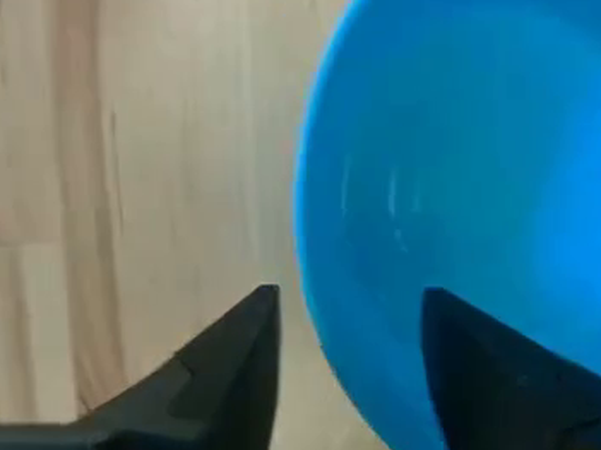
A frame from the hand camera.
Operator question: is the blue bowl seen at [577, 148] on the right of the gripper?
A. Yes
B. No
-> A
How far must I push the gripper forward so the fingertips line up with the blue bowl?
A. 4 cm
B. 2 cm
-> A
